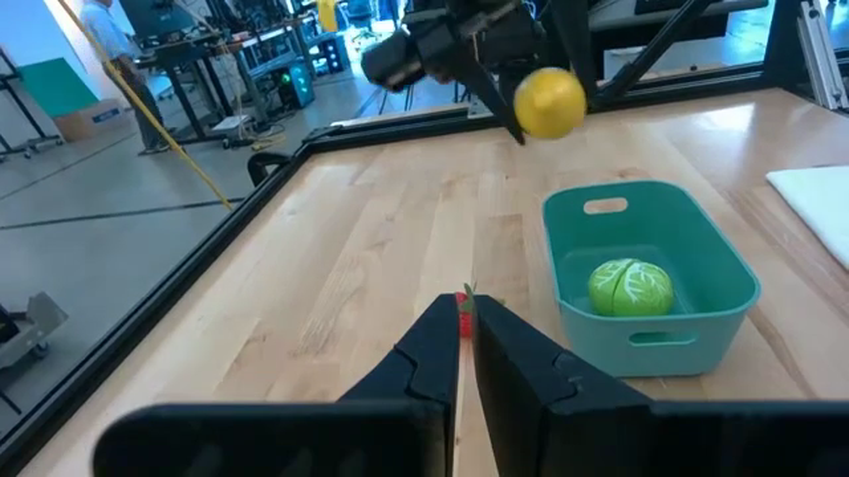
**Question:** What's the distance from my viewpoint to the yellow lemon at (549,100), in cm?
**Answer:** 23.9cm or so.

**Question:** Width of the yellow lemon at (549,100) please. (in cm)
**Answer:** Approximately 4.0cm.

